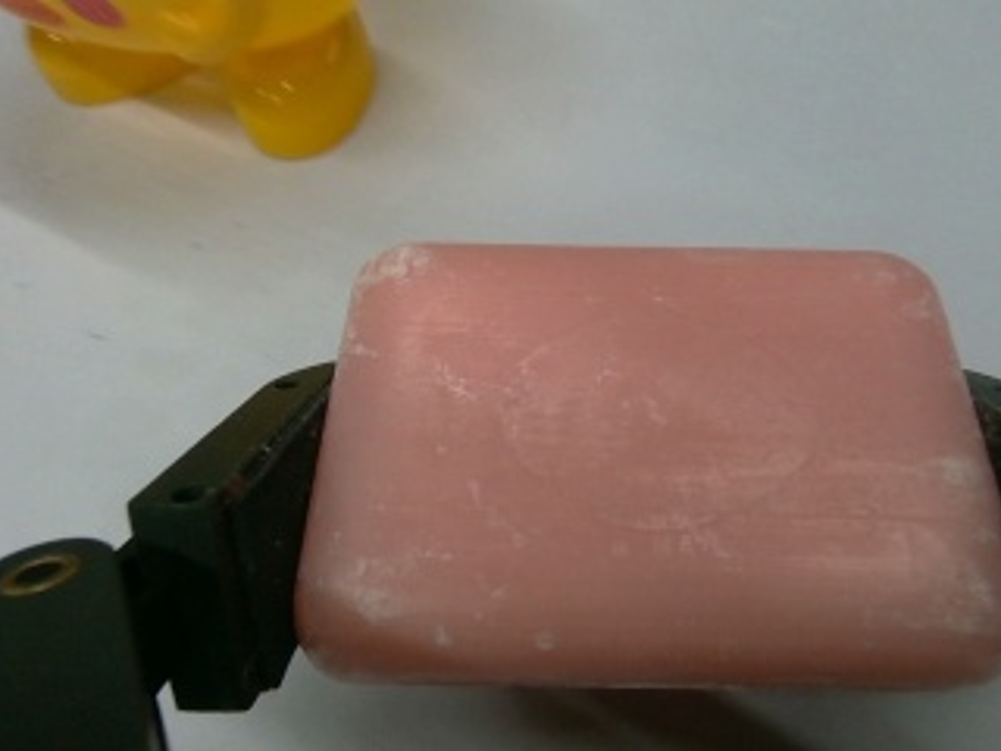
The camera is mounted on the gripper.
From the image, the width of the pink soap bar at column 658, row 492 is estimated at 5 cm.
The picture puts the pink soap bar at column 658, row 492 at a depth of 7 cm.
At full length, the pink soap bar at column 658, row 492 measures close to 7 cm.
